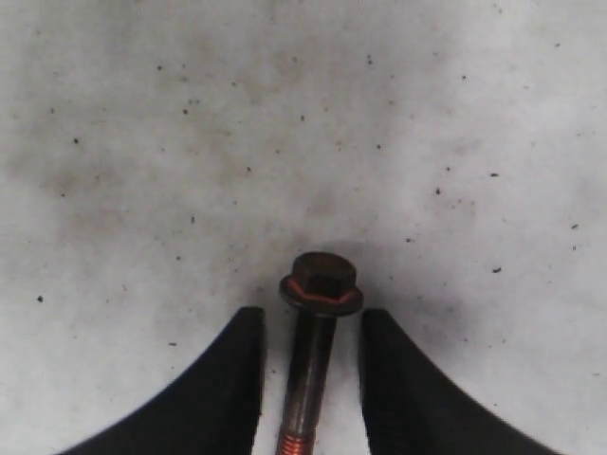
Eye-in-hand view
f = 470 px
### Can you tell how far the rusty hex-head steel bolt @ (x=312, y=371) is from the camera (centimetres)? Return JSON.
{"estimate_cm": 12.1}

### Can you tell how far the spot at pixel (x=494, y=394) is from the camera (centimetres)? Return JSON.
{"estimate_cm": 12.9}

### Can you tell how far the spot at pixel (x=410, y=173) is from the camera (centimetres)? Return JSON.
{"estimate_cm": 11.9}

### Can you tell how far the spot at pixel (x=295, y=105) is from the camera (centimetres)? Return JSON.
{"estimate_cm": 11.8}

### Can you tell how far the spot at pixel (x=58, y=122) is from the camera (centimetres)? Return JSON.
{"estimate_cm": 12.4}

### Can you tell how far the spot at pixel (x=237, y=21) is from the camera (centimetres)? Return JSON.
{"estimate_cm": 11.5}

